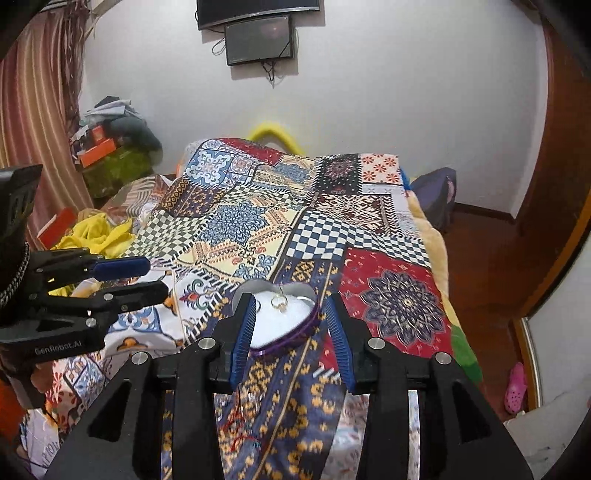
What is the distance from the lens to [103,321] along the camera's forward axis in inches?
3.71

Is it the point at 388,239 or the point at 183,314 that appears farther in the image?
the point at 388,239

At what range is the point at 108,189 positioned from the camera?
1.247 metres

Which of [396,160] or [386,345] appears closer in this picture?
[386,345]

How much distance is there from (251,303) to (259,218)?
30.8 cm

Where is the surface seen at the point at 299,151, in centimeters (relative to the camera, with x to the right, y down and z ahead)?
(7.3, -58.8, 137.4)

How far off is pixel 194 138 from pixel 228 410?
5.478 ft

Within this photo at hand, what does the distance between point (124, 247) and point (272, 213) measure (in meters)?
0.449

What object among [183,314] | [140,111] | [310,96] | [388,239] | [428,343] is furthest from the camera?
[140,111]

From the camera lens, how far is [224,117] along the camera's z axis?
1.303m

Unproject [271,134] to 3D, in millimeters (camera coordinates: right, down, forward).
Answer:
(-106, -688, 1317)

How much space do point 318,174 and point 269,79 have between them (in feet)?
2.854

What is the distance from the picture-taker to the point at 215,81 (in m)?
1.132

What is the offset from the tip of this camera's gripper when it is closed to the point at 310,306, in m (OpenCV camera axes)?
(0.023, 0.032, 0.113)

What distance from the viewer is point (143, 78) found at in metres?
1.095

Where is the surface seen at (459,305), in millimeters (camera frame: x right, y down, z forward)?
(871, 314, 888)

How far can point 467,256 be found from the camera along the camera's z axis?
43.90 inches

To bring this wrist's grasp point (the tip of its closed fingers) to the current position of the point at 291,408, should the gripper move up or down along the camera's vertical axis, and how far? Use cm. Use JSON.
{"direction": "down", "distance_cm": 11.7}

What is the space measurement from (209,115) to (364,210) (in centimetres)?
129.6

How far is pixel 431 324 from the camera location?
22.4cm

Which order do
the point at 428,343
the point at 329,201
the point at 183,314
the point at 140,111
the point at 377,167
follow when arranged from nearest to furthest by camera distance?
1. the point at 428,343
2. the point at 183,314
3. the point at 329,201
4. the point at 377,167
5. the point at 140,111

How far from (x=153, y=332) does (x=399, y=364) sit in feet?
0.936

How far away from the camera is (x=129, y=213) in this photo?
0.855 meters

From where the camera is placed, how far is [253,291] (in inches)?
10.92

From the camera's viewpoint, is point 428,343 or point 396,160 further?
point 396,160

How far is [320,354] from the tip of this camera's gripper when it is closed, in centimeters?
12.4

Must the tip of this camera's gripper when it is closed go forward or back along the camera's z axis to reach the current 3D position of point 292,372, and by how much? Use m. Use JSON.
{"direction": "forward", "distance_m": 0.075}
